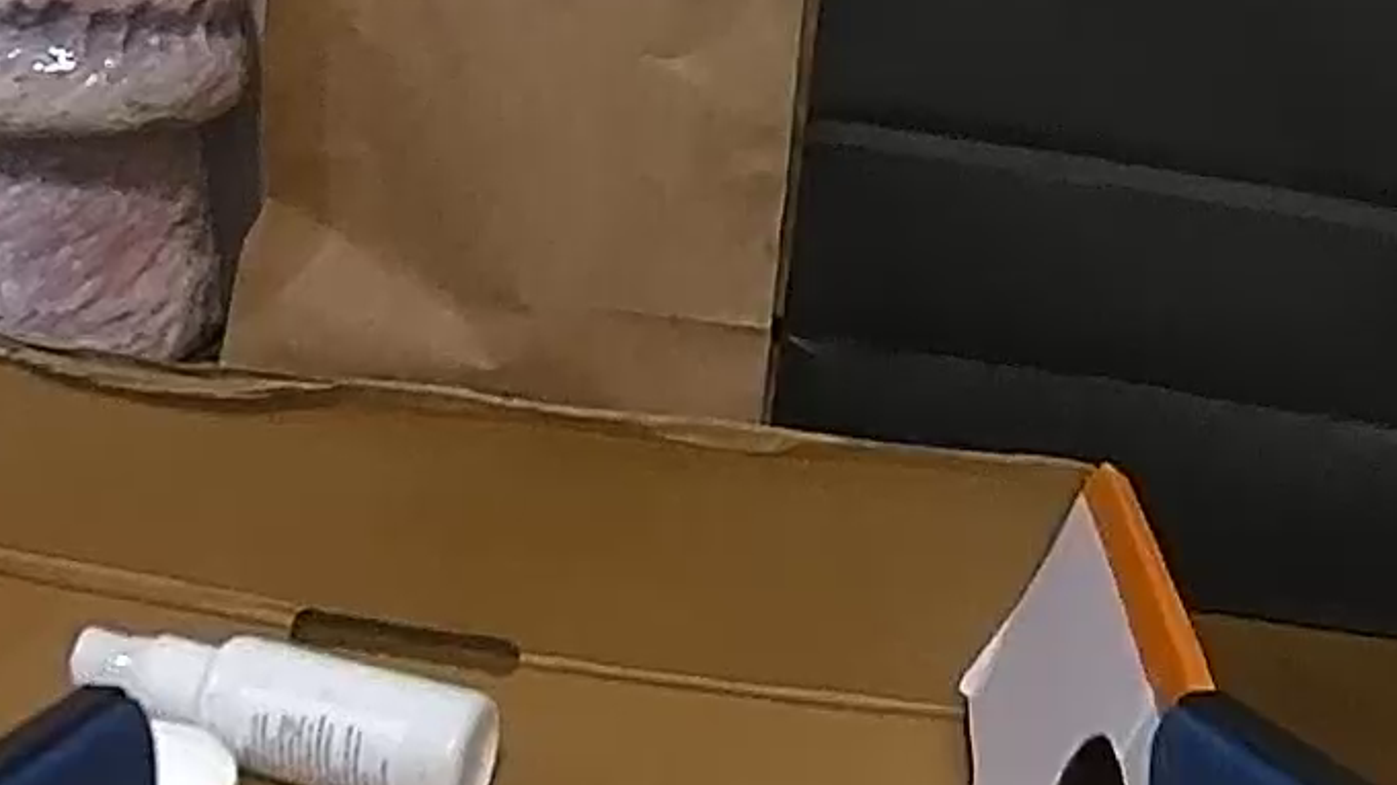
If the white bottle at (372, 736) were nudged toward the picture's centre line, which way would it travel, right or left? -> right
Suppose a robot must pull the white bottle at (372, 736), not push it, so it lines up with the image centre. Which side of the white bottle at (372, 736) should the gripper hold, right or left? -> right
